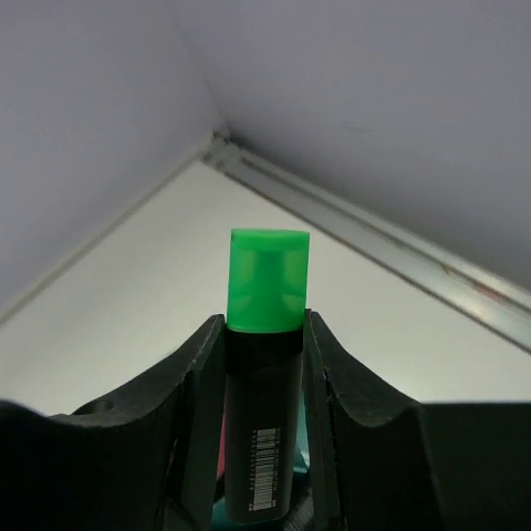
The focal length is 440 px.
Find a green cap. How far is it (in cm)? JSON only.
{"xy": [268, 259], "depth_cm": 12.4}
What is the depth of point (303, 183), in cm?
49.0
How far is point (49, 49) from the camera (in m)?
0.432
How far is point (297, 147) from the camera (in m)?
0.490
